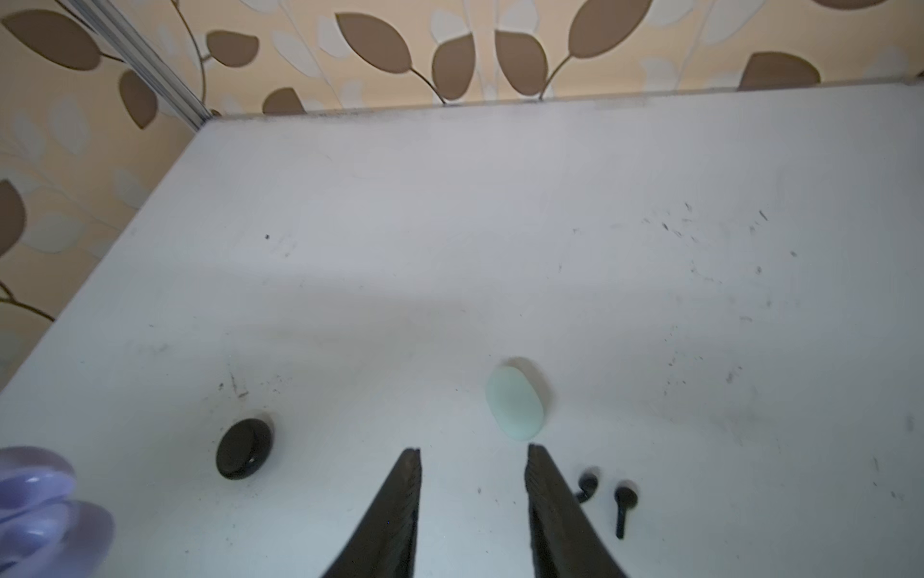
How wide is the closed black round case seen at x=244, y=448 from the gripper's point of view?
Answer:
4.8 cm
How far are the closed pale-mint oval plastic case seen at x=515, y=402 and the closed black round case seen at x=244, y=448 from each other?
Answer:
25.4 cm
